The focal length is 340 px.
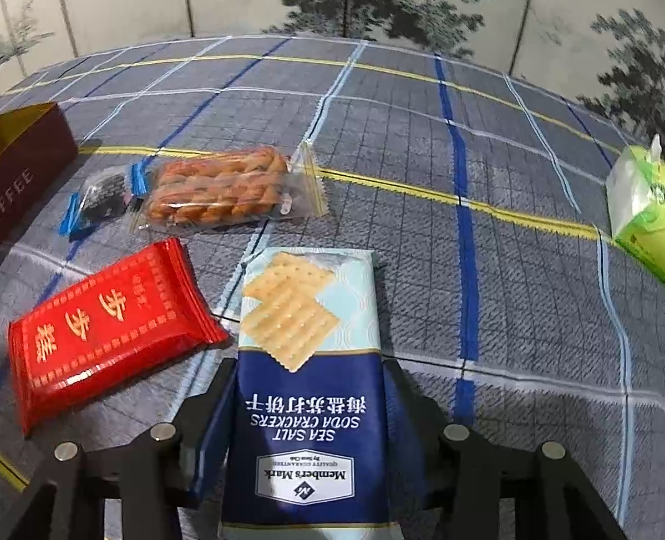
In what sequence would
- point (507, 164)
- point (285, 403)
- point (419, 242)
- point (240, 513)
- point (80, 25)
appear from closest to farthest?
point (240, 513) < point (285, 403) < point (419, 242) < point (507, 164) < point (80, 25)

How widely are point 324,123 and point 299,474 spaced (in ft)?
0.74

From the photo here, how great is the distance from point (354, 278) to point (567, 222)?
0.523 feet

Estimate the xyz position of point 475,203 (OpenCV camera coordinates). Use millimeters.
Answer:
(88, -41, 194)

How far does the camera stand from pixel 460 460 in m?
0.07

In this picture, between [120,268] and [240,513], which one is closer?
[240,513]

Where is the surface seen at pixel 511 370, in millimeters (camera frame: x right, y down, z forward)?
(78, 43, 129)

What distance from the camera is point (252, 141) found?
22.0 cm

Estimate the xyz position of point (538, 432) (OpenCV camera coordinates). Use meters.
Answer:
(0.087, 0.066, 0.112)

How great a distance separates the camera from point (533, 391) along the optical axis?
123mm

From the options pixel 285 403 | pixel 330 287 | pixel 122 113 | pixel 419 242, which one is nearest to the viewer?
pixel 285 403

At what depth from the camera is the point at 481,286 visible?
0.509ft

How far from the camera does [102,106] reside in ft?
0.90

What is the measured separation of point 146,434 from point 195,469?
0.02m

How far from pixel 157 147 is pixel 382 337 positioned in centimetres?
20.5

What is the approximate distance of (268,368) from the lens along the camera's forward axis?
0.359ft

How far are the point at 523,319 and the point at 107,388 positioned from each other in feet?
0.62

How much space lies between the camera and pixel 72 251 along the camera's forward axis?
15.2 cm

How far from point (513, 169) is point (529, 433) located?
0.628 feet

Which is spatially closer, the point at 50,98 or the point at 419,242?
the point at 419,242

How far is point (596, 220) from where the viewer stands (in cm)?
20.4

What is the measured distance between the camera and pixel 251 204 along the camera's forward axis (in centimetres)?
15.9

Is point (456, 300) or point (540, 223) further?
point (540, 223)
